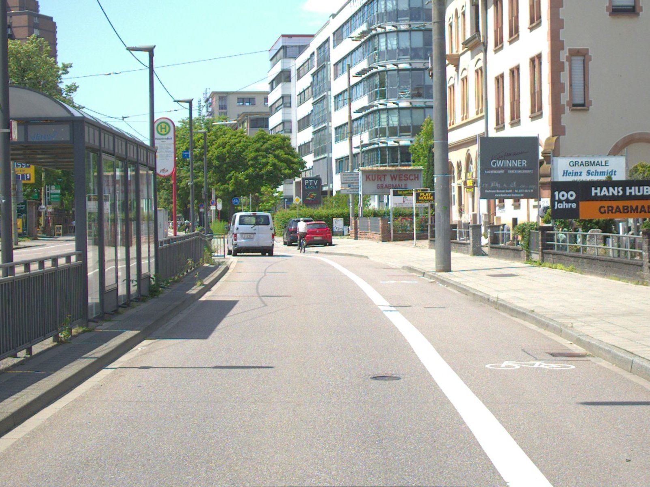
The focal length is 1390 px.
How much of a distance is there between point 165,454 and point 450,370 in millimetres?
5412

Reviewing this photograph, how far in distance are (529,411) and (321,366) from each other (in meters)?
3.58

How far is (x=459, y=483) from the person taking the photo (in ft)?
26.1

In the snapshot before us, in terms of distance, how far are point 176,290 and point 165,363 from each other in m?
11.1

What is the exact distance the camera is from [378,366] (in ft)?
46.1

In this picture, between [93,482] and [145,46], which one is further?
[145,46]

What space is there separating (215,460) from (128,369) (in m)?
5.22

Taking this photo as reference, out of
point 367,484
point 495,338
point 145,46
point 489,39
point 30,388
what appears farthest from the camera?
point 489,39

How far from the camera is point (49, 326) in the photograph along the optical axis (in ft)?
47.2

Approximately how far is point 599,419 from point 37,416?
13.8 ft

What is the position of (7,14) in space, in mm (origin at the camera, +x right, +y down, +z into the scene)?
(-3081, -2210, 13538)

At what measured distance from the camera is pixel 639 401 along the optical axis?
11325 mm

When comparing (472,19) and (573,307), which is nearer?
(573,307)

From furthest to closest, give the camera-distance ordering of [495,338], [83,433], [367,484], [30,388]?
[495,338] > [30,388] > [83,433] > [367,484]

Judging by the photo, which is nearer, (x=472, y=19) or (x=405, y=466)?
(x=405, y=466)

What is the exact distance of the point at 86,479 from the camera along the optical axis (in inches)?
314

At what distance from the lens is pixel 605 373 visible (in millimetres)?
13489

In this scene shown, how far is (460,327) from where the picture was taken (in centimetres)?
1868

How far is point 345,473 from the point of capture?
8252mm

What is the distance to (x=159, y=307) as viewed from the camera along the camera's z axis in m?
20.8

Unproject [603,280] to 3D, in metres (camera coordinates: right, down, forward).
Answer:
(5.41, 0.72, 26.97)

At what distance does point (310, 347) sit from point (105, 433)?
6.37 meters

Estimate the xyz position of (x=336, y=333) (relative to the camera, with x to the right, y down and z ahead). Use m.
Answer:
(0.14, 1.14, 17.78)
